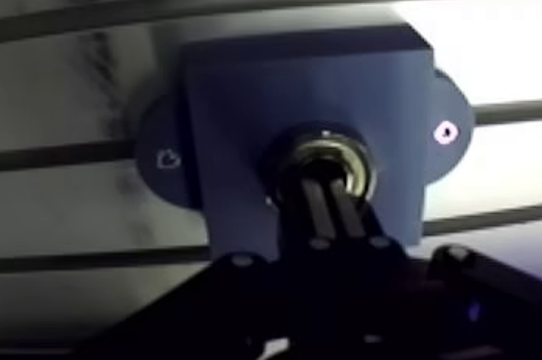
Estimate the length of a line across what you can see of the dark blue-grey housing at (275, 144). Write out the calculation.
Real size ≈ 11.8 cm
Endpoints: (135, 155), (473, 129)
Apparent size = sqrt((473 - 135)^2 + (155 - 129)^2) = 339 px
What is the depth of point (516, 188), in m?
0.22
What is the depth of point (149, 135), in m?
0.20
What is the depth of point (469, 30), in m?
0.19
